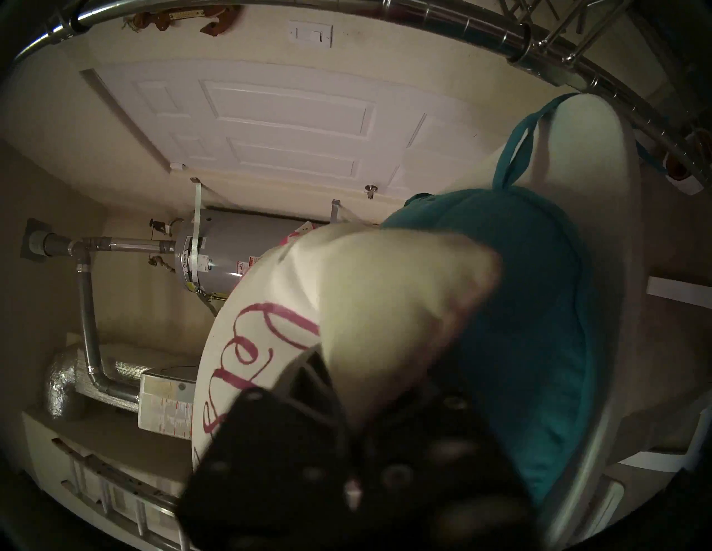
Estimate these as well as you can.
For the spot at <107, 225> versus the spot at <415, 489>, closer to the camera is the spot at <415, 489>.
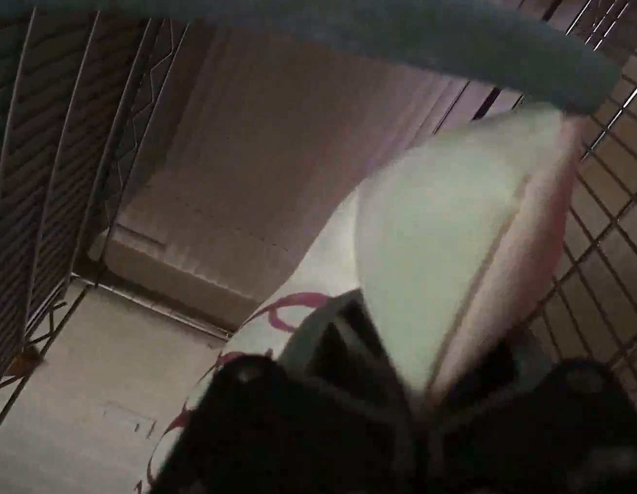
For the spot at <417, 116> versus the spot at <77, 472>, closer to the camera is the spot at <417, 116>.
